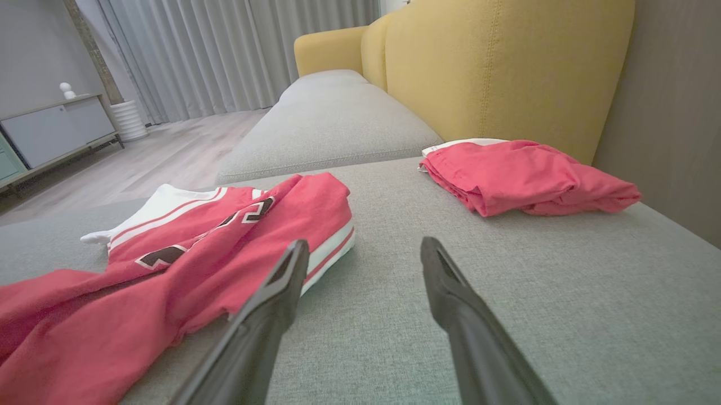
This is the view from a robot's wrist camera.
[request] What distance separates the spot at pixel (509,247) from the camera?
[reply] Around 0.238 metres
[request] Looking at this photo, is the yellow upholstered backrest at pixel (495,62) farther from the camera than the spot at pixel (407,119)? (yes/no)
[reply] No
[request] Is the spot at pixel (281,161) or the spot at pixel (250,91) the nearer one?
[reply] The spot at pixel (281,161)
